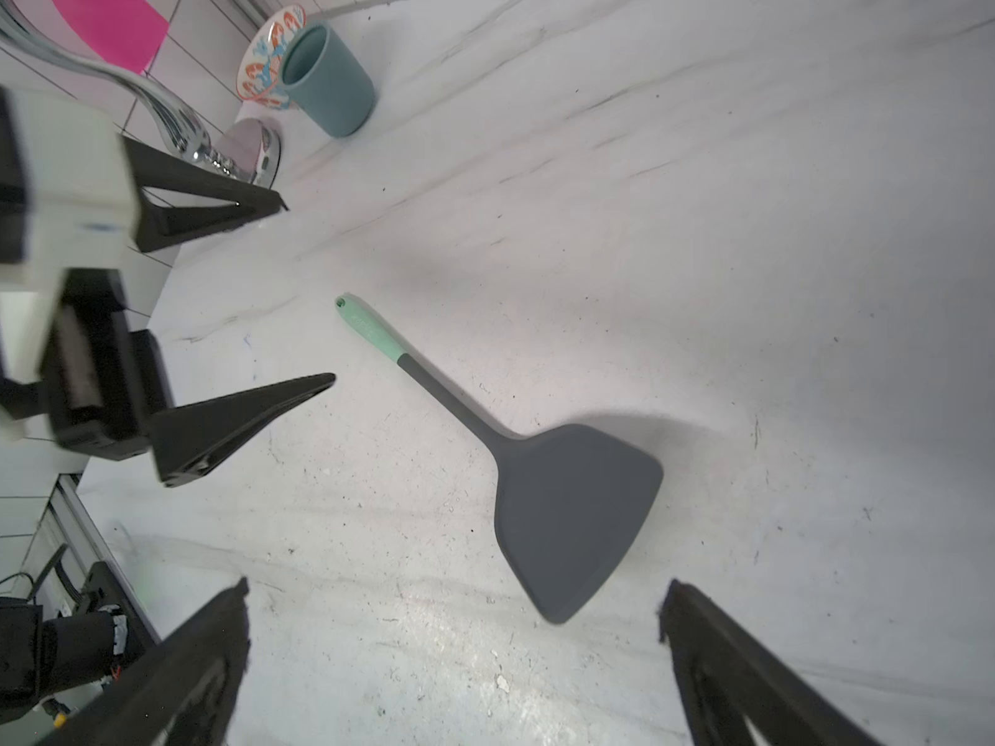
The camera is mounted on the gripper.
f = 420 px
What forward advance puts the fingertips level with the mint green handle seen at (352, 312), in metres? 0.313 m more.
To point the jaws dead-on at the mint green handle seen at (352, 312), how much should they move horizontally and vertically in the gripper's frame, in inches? Shift 3.9 in to the left and 1.6 in down.
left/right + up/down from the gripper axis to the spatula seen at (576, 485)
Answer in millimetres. The sideways and vertical offset from the gripper's axis to the spatula seen at (576, 485) is 72 mm to the right and 80 mm down.
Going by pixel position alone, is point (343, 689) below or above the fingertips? In the photo, point (343, 689) is below the fingertips.
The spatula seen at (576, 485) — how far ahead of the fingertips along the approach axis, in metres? Approx. 0.133 m.
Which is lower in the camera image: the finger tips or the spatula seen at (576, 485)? In the camera image, the finger tips appear lower than the spatula seen at (576, 485).
